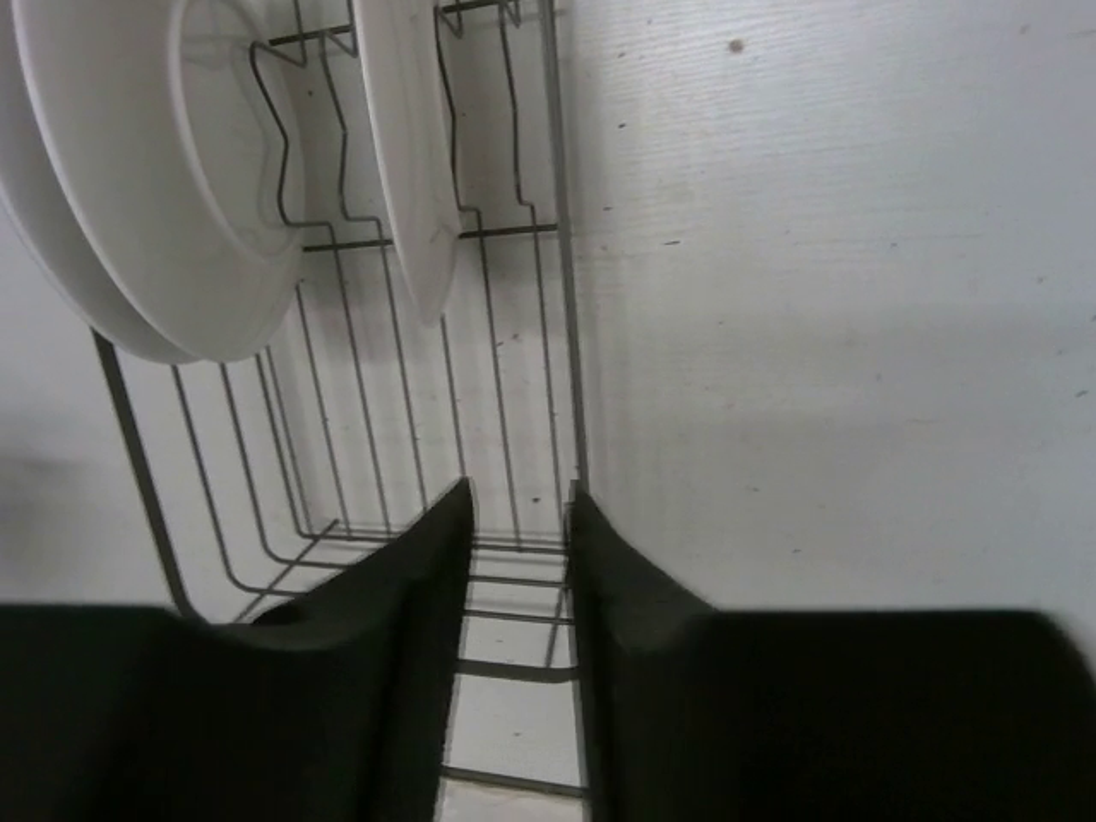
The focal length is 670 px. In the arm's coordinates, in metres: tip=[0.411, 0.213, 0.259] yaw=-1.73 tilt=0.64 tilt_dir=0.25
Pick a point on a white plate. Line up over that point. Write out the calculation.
White plate: pixel (161, 137)
Going straight down, the gripper lands at: (665, 324)
Gap right in the picture ≈ -0.166 m
Gap up in the picture ≈ 0.086 m
Picture right, in the arm's axes = (cos(yaw), sin(yaw)) = (cos(-1.73), sin(-1.73)) = (-0.159, -0.987)
Picture up, in the arm's axes = (-sin(yaw), cos(yaw)) = (0.987, -0.159)
Move = gap right × picture right + gap up × picture up = -0.166 × (-0.159, -0.987) + 0.086 × (0.987, -0.159) = (0.111, 0.150) m
Target = tip + move = (0.411, 0.213) + (0.111, 0.150) = (0.522, 0.363) m
Length of the move = √(0.111² + 0.150²) = 0.187 m
Already lined up (within 0.02 m)? 0.187 ≥ 0.02, so no
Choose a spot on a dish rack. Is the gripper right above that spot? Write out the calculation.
Dish rack: pixel (286, 461)
Going straight down, the gripper lands at: (665, 324)
Gap right in the picture ≈ -0.262 m
Gap up in the picture ≈ -0.112 m
Picture right, in the arm's axes = (cos(yaw), sin(yaw)) = (cos(-1.73), sin(-1.73)) = (-0.159, -0.987)
Picture up, in the arm's axes = (-sin(yaw), cos(yaw)) = (0.987, -0.159)
Move = gap right × picture right + gap up × picture up = -0.262 × (-0.159, -0.987) + (-0.112) × (0.987, -0.159) = (-0.069, 0.276) m
Target = tip + move = (0.411, 0.213) + (-0.069, 0.276) = (0.342, 0.489) m
Length of the move = √((-0.069)² + 0.276²) = 0.284 m
Lined up (within 0.02 m)? 0.284 ≥ 0.02, so no
